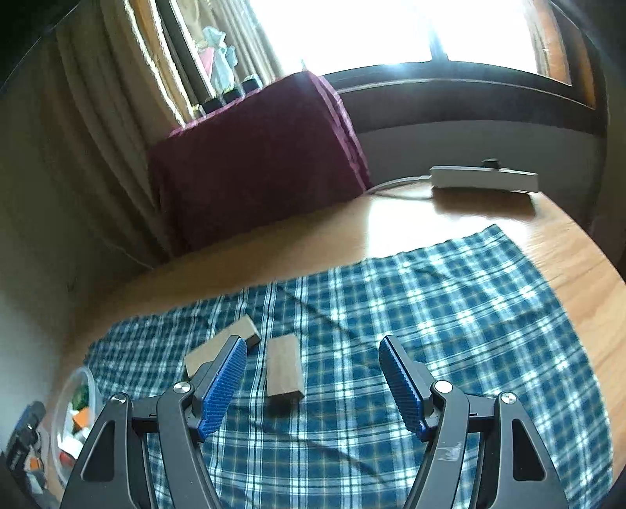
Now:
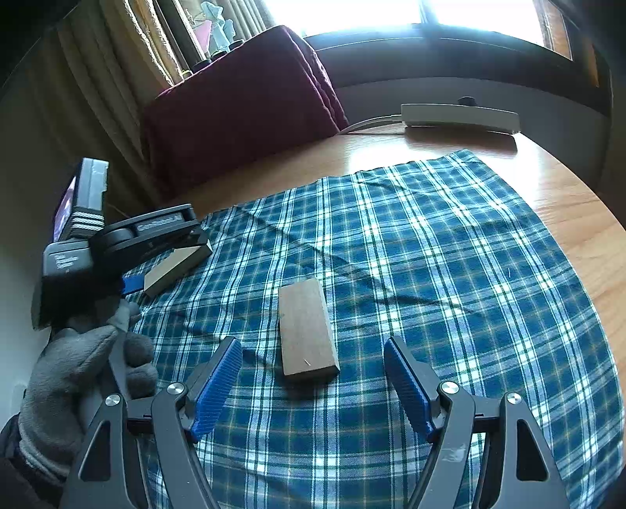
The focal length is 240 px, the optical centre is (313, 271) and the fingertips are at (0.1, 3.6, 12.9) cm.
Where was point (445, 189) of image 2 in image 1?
[483, 276]
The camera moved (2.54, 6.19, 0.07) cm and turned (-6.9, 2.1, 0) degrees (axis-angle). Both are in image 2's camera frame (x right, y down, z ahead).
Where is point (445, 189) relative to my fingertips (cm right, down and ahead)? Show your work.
Same point in image 1: (483, 276)
Lens distortion: too large to triangulate
Depth by eye ≈ 18.6 cm
Right of the camera ≈ 12.1 cm
Down from the camera ≈ -7.5 cm
Offset = (right, down, depth) - fingertips = (12.1, -7.5, 18.6) - (0.1, 3.6, 12.9) = (12.0, -11.1, 5.7) cm
Between the fingers? no
